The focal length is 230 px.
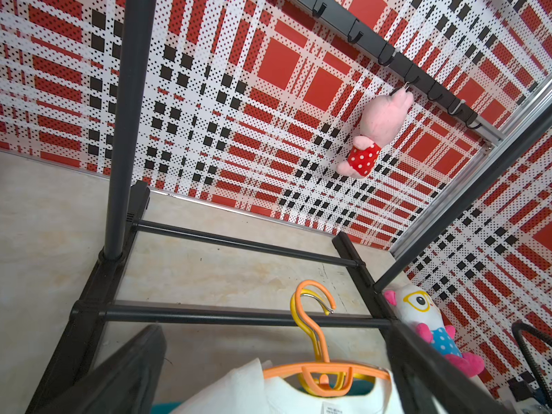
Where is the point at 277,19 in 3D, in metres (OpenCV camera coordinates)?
(0.003, -0.327, 0.429)

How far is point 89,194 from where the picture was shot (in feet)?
1.481

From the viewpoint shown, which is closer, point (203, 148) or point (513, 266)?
point (203, 148)

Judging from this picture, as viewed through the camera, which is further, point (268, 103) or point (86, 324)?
point (268, 103)

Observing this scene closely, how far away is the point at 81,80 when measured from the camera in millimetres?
428

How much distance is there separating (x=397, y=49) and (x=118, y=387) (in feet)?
1.953

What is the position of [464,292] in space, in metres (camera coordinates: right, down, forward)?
(0.563, 0.238, 0.701)

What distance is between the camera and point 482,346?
0.637 metres

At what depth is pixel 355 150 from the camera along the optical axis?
1.769ft

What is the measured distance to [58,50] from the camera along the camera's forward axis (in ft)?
1.293

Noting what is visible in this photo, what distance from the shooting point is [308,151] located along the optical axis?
61.9 cm

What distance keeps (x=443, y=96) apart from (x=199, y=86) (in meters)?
0.551

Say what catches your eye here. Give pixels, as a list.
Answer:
- hanger (319, 373)

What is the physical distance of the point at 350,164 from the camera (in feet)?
1.788

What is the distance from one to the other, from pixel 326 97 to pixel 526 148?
0.368m

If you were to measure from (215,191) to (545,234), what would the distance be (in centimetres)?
84.3

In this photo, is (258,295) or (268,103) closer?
(258,295)

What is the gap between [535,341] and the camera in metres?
0.557
